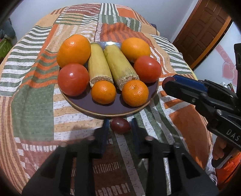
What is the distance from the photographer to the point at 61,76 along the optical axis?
98 mm

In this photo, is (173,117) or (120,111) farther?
(173,117)

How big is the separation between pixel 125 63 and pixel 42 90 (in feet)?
0.517

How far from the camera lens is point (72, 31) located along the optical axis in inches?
9.10

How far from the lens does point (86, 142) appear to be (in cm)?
6.8

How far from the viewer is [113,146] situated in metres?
0.108

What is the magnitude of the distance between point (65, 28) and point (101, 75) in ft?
1.031

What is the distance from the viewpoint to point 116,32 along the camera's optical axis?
257 mm

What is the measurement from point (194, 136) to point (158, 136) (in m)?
0.084

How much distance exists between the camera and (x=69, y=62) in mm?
115

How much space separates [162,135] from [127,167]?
0.230 ft

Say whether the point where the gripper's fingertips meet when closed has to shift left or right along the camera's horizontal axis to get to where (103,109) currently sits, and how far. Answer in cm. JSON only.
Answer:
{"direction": "left", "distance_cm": 2.3}

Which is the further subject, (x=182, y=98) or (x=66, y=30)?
(x=66, y=30)

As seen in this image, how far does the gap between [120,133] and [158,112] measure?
0.267ft

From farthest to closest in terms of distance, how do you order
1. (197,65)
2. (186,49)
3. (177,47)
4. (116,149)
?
(177,47)
(186,49)
(197,65)
(116,149)

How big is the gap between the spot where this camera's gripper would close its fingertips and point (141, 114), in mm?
36

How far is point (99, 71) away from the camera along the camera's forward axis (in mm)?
124

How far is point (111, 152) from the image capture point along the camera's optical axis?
0.104m

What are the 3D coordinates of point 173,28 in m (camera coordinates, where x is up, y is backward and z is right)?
(1.487, -1.333, 1.139)

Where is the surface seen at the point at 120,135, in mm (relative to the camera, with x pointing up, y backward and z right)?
(-51, -117, -1)

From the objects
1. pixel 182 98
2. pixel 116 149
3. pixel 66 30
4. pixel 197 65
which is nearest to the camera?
pixel 182 98

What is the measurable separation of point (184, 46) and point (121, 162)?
2212 millimetres

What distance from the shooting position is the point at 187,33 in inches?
47.13

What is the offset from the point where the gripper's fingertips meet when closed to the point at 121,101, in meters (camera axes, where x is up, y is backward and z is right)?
(0.028, -0.009, 0.002)

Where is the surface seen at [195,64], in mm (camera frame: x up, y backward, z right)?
(431, -873, 995)

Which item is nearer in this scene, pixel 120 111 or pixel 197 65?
pixel 120 111

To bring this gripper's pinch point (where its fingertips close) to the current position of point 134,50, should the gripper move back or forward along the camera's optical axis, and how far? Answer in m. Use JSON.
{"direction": "forward", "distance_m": 0.026}
